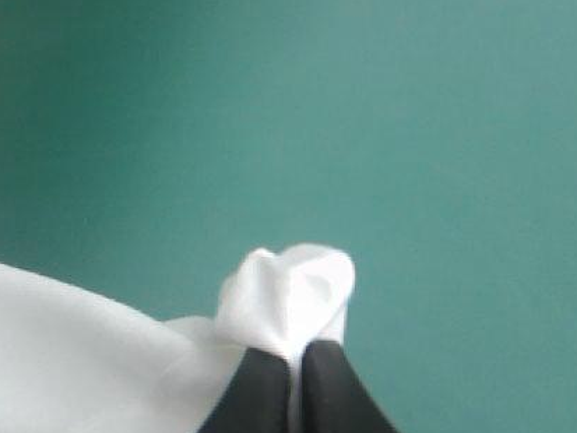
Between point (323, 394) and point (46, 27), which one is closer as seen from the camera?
point (323, 394)

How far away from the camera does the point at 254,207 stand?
36.1cm

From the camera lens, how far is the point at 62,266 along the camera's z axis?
334 millimetres

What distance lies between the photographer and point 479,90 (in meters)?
0.407

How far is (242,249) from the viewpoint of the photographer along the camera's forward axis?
35.2cm

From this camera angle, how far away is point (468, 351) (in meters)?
0.353

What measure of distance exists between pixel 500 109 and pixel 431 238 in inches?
3.72

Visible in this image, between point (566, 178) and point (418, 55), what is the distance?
0.110 m

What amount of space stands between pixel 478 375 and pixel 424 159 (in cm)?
11.9

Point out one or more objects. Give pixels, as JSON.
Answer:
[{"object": "T-shirt", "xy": [291, 294]}]

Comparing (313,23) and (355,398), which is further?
(313,23)

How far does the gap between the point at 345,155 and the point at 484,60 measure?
11.0cm

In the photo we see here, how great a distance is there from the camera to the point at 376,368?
13.47 inches

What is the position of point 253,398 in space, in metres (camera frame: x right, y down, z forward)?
(-0.005, 0.025, 0.096)

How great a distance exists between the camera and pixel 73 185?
34.9cm

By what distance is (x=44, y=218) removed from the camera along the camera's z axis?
0.341 meters

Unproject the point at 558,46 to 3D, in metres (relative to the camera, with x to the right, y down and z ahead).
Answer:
(0.165, -0.104, 0.426)
